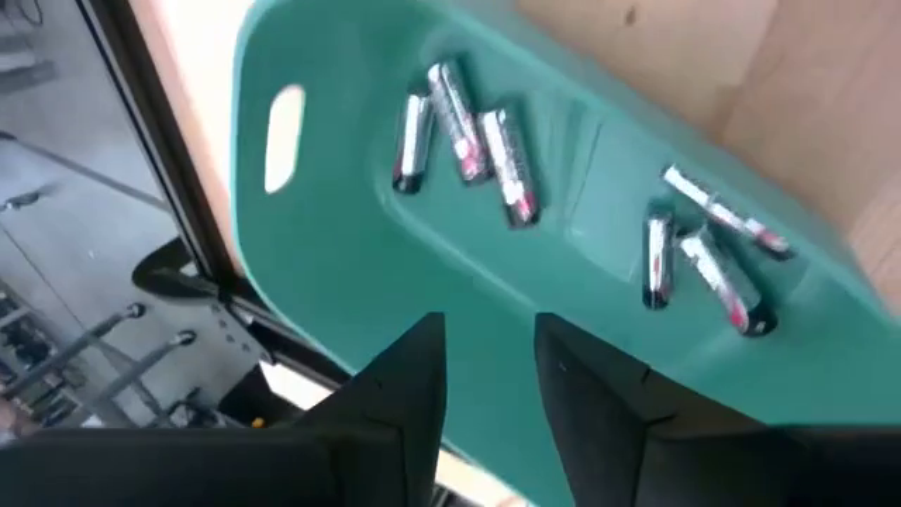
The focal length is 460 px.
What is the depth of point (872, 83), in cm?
12.4
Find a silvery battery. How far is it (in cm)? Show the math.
Pixel: (452, 103)
Edges: (439, 62), (475, 182)
Span in pixels = sqrt((475 - 439)^2 + (182 - 62)^2) = 125 px
Actual span: about 4.9 cm
Depth = focal length * actual span / span in pixels = 460 * 4.9 / 125 = 18.0 cm
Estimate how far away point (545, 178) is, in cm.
18.6
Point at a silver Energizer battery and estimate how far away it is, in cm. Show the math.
Pixel: (752, 317)
Edges: (694, 233), (763, 334)
Span in pixels = sqrt((763 - 694)^2 + (334 - 233)^2) = 122 px
Actual span: about 4.6 cm
Depth = focal length * actual span / span in pixels = 460 * 4.6 / 122 = 17.3 cm
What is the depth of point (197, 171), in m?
0.315
